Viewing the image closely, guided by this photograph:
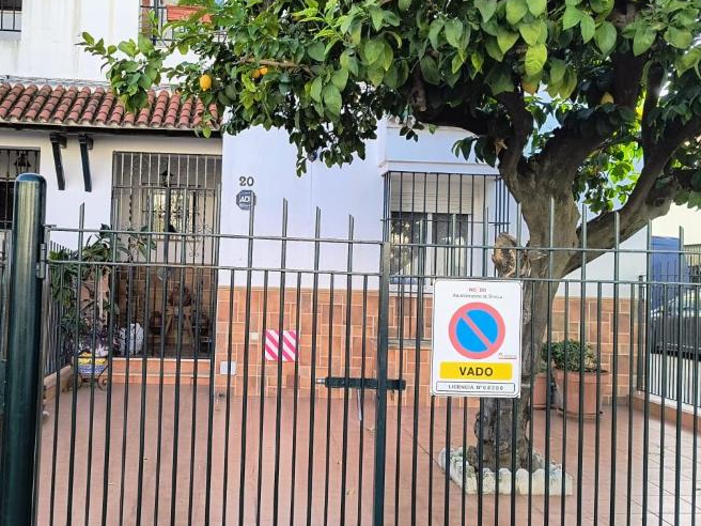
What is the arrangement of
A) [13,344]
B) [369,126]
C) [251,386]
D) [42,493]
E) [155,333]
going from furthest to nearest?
1. [155,333]
2. [251,386]
3. [369,126]
4. [42,493]
5. [13,344]

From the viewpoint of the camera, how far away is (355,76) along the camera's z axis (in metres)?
4.10

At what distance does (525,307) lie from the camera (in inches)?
250

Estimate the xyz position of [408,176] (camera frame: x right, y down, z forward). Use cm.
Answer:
(82, -124, 991)

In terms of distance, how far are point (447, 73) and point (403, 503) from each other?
11.0 feet

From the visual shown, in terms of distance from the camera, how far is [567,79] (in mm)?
4263

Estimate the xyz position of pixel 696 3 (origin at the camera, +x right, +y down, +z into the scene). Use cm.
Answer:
(187, -142, 394)

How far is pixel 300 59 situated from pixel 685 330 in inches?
128

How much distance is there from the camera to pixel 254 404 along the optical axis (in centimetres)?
803

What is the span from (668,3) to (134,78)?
3297 millimetres

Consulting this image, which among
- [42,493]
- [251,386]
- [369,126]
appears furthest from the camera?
[251,386]

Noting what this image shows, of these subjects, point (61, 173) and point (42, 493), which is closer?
point (42, 493)

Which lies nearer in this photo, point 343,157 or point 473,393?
point 473,393

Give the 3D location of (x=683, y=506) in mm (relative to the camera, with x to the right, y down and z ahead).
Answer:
(2712, 2002, 5888)

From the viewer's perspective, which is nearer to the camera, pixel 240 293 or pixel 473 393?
pixel 473 393

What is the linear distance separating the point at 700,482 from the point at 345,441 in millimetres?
4172

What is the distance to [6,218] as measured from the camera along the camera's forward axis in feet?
32.2

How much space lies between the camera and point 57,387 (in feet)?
11.5

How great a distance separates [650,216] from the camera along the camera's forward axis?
601 centimetres

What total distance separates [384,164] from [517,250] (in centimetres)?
555

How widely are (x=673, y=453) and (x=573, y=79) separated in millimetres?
4906

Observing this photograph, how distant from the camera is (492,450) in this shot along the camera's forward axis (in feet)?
20.7

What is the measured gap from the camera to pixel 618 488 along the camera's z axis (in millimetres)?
6422
